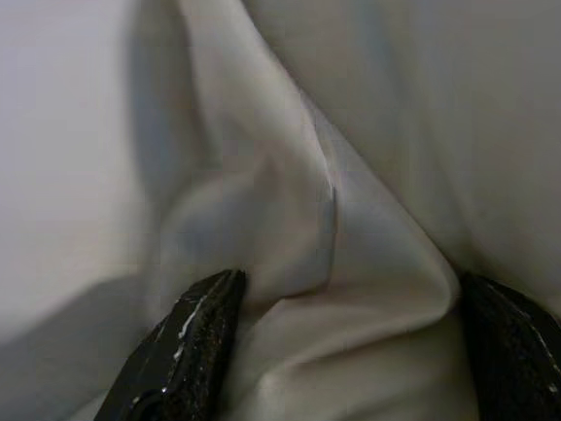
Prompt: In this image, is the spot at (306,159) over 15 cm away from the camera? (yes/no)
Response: No

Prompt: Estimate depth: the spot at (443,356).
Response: 8.8 cm

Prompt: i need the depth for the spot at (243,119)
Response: 9.9 cm

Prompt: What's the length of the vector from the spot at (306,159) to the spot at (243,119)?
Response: 2.1 cm

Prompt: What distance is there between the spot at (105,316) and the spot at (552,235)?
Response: 10.7 cm

